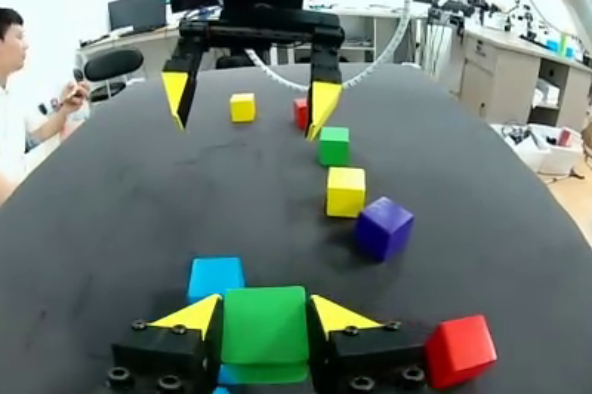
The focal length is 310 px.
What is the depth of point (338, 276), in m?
0.210
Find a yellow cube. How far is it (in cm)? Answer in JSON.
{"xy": [347, 181], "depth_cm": 24.9}
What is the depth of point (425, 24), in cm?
207.4
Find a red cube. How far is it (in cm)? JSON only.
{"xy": [459, 351], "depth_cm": 12.0}
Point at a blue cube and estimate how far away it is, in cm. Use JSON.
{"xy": [215, 274], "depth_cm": 18.3}
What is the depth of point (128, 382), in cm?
5.8
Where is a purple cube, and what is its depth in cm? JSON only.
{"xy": [384, 225], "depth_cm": 20.3}
